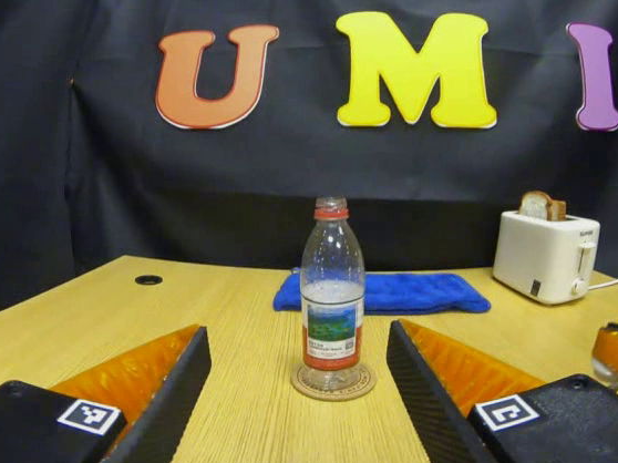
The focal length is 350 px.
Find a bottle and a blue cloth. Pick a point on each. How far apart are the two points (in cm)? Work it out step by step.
Bottle: pixel (332, 261), depth ≈ 28.4 cm
Blue cloth: pixel (401, 295), depth ≈ 51.9 cm
Offset across the image ≈ 18.1 cm
Depth offset = 51.9 - 28.4 = 23.5 cm
Total distance = √(offset across the image² + depth offset²) = √(18.1² + 23.5²) = 29.7 cm
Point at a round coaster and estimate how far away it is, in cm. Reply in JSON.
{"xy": [362, 386], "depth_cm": 29.0}
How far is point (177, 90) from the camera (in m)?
0.750
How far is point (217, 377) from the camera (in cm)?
30.7
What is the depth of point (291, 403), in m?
0.266
